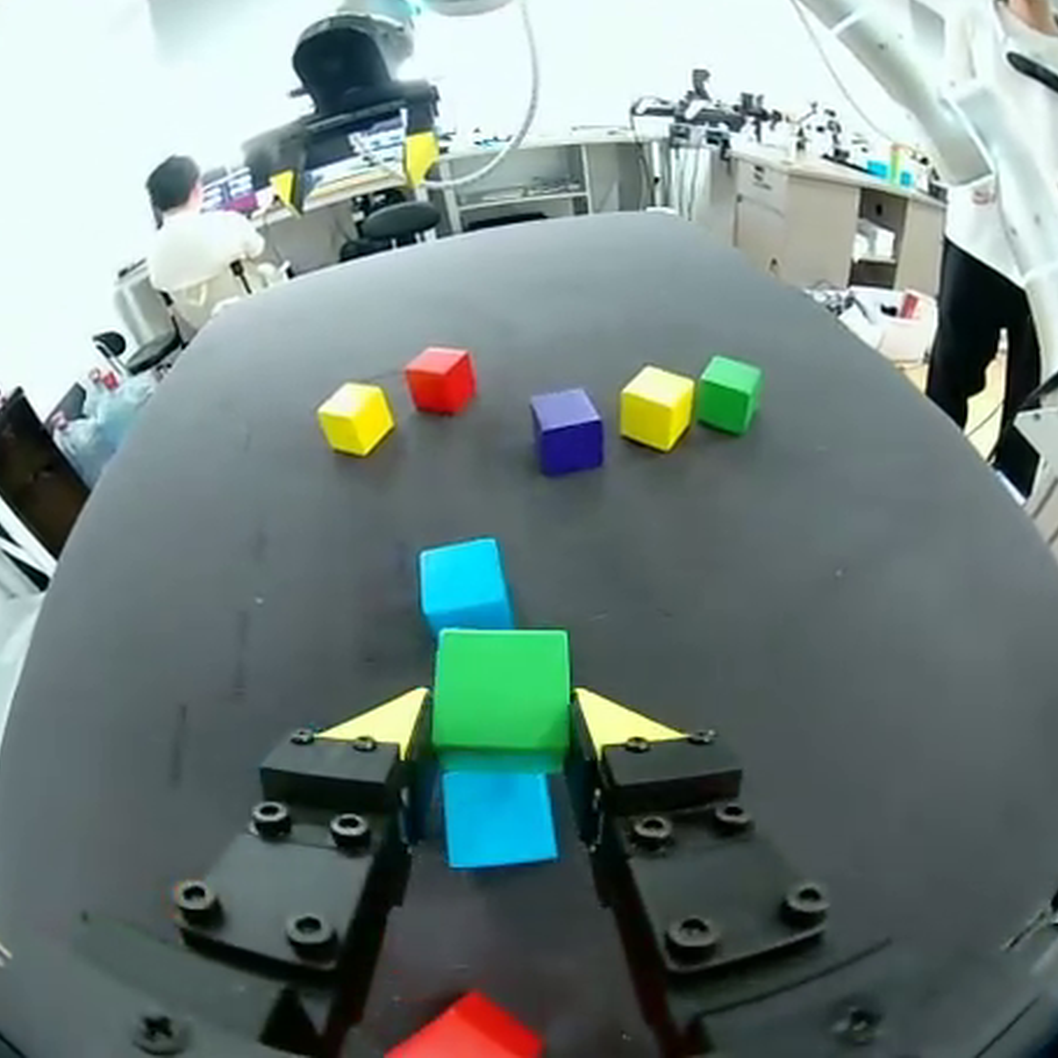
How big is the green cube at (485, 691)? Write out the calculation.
Physical span ≈ 3.1 cm
Edge pixels: (434, 688), (571, 696)
Apparent span = √((571 − 434)² + (696 − 688)²) = 137 px
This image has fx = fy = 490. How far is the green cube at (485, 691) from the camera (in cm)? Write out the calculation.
Depth = focal length × physical span ÷ apparent span = 490 × 3.1 ÷ 137 = 11.1 cm
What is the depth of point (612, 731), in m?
0.086
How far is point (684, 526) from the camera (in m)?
0.219
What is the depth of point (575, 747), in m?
0.092
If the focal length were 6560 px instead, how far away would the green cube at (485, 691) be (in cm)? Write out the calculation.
Depth = focal length × physical span ÷ apparent span = 6560 × 3.1 ÷ 137 = 148.4 cm
